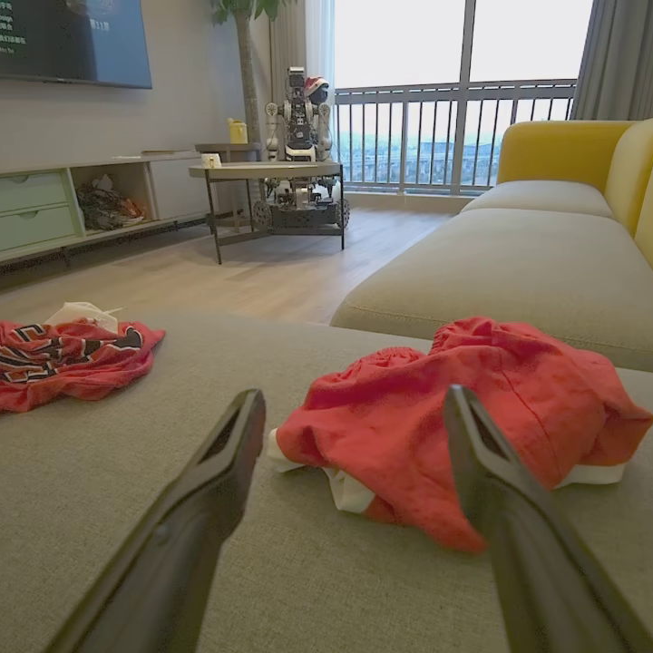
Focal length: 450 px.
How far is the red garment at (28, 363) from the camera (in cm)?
41.6
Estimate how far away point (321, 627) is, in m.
0.220
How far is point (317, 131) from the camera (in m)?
2.919
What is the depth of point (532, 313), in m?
0.675
